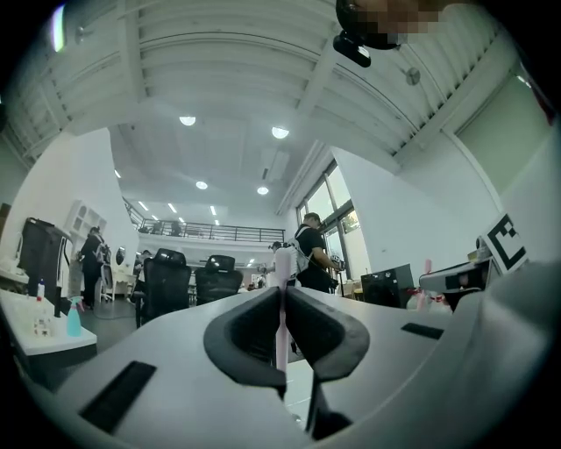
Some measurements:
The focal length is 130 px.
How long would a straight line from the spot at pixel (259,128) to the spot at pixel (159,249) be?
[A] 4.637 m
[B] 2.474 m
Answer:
[A] 4.637 m
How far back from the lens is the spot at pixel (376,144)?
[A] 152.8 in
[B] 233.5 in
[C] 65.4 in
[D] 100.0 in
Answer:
[C] 65.4 in
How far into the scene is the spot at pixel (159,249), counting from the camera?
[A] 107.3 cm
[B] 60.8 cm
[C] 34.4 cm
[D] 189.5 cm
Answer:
[A] 107.3 cm
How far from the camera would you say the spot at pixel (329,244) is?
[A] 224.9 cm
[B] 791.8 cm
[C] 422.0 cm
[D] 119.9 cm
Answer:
[C] 422.0 cm
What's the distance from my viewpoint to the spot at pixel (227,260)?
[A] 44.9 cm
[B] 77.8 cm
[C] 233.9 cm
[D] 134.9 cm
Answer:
[D] 134.9 cm
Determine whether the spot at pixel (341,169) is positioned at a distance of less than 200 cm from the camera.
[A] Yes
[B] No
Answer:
[B] No
